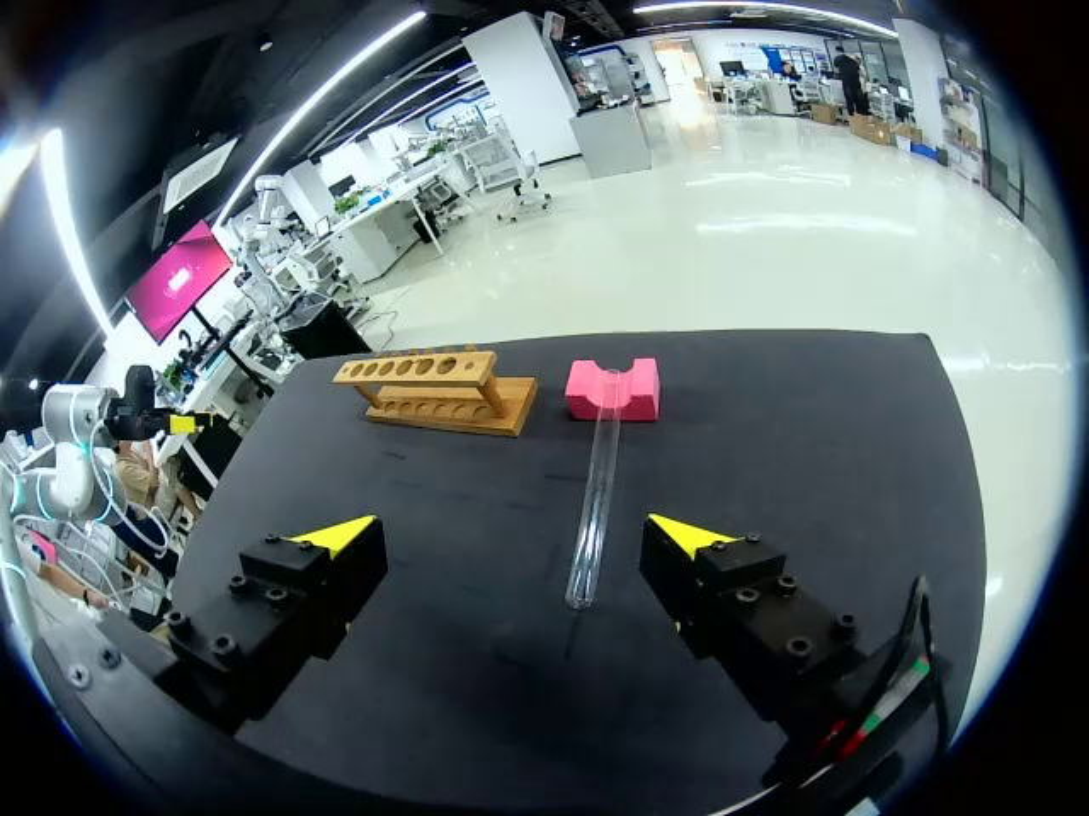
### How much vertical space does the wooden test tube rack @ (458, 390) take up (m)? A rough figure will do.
0.08

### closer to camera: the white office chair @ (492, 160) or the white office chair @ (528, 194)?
white office chair @ (492, 160)

